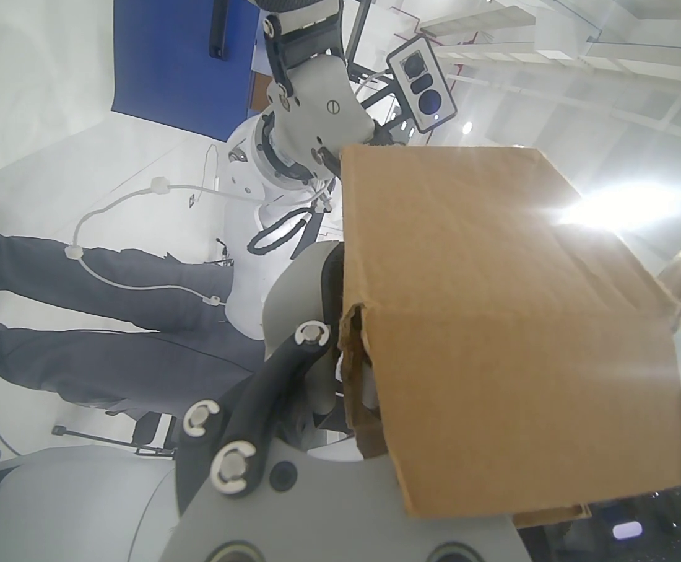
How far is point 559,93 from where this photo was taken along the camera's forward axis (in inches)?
180.39

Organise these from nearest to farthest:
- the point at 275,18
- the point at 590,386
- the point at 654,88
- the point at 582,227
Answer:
the point at 590,386 → the point at 582,227 → the point at 275,18 → the point at 654,88

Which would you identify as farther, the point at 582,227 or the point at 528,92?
the point at 528,92

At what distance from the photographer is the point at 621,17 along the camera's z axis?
11.862 feet

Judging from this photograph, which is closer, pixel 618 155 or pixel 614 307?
pixel 614 307

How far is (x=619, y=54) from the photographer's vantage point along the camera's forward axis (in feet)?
11.648

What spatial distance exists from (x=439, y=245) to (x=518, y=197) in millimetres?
41

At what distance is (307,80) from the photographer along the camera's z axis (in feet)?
0.555

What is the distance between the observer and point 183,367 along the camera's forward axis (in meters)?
0.785

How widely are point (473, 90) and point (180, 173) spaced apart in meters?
6.447

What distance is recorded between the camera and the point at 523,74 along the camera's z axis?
5.130 m

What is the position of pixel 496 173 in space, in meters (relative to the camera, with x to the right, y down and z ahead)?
(0.059, -0.041, 0.109)

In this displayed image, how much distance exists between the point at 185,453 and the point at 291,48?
0.605 feet

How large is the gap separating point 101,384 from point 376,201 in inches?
37.84

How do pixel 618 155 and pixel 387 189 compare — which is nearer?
pixel 387 189

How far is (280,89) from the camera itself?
0.179 meters

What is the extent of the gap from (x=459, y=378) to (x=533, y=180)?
0.281ft

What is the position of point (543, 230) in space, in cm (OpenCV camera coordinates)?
(6.3, -1.5, 8.8)

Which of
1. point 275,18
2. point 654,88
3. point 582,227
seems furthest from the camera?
point 654,88

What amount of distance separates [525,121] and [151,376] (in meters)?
6.634

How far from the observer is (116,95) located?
0.444 metres

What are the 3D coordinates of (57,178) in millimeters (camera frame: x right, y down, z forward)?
(-1217, -439, 1220)

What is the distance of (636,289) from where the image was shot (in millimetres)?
73
